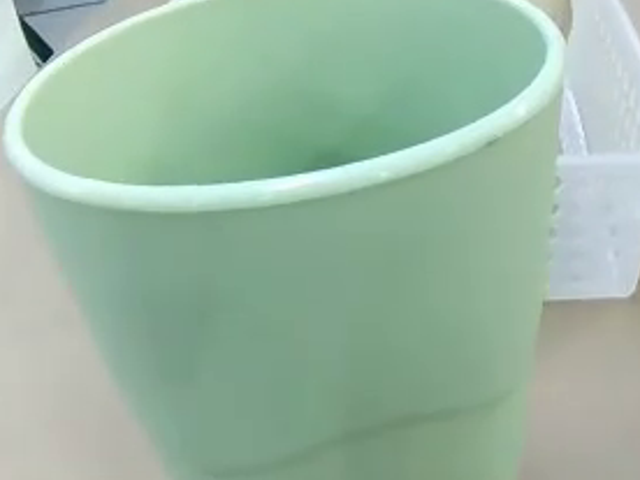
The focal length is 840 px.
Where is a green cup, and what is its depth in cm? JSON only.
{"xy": [302, 335], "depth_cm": 10.4}
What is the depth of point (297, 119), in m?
0.159
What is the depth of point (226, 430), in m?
0.119
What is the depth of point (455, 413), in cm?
12.4
